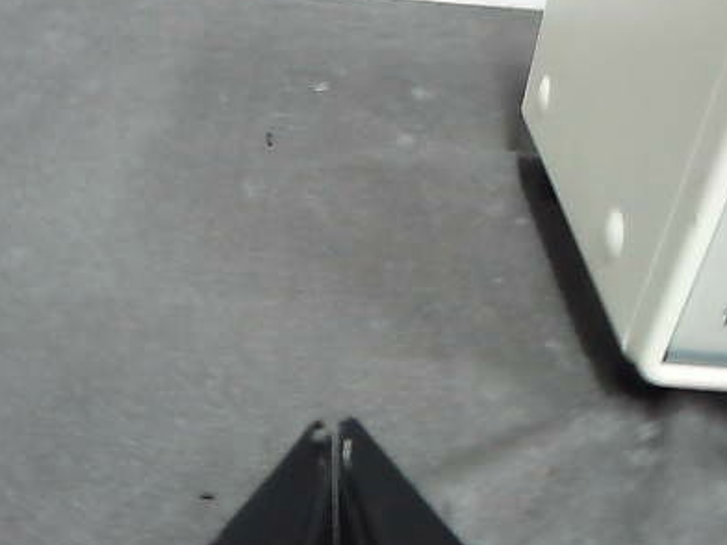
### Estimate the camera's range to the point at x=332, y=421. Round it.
0.29m

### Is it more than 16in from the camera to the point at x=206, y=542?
No

